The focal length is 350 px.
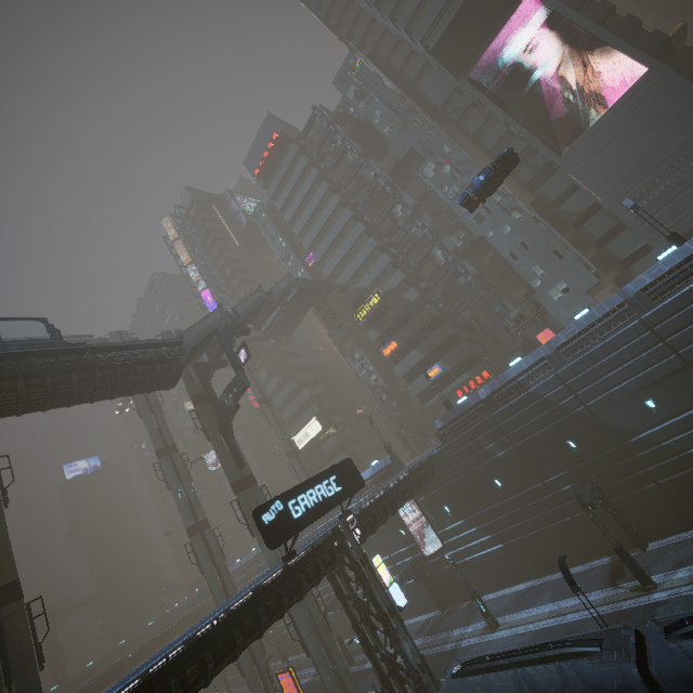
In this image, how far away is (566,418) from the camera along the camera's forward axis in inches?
989

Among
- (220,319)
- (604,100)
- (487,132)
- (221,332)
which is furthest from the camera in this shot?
(604,100)

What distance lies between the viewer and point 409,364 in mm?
43281

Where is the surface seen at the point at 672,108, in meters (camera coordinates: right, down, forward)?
(26.72, -19.45, 28.36)

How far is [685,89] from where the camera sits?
27.8 m

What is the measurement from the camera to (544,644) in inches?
480

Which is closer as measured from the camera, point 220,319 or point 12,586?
point 12,586

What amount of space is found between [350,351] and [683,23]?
50.2 metres

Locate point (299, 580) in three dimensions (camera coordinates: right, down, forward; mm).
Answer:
(-2455, 12220, 18062)

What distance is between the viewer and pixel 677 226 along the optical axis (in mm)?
28766

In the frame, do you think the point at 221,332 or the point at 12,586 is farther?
the point at 221,332

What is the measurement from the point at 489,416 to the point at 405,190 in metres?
31.0

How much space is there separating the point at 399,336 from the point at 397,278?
7.18 m

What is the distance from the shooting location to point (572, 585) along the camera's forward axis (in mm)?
15023

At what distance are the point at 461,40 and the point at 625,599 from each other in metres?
49.5

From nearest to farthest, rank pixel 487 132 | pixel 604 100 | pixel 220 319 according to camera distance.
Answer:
pixel 220 319, pixel 487 132, pixel 604 100

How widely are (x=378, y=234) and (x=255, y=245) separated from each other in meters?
36.6

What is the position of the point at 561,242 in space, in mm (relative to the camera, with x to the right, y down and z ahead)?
(29290, -14239, 47219)

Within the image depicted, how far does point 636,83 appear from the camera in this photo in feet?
97.1

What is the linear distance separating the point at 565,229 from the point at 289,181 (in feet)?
126

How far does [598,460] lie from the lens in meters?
24.2

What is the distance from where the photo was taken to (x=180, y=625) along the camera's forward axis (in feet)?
185

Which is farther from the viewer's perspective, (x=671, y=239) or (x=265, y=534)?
(x=671, y=239)
